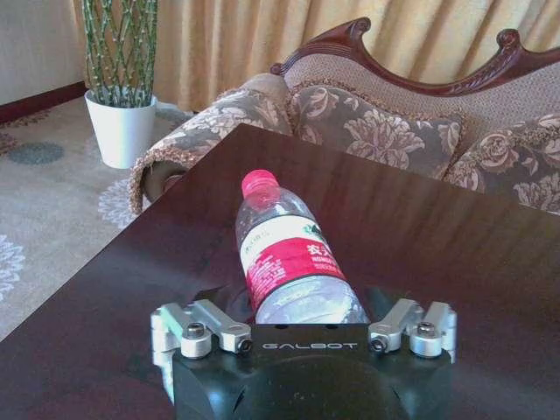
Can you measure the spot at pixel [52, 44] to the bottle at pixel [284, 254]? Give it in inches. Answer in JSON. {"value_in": 102.4}
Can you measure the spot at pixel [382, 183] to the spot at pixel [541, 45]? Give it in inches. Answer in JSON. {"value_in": 75.9}
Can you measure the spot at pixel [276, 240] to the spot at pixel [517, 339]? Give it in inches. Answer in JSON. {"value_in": 8.4}
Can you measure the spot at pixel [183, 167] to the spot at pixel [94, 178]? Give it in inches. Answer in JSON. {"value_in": 43.3}
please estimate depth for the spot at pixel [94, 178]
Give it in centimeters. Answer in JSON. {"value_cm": 170.1}
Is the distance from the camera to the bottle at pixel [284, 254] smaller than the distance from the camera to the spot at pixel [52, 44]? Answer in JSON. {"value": true}
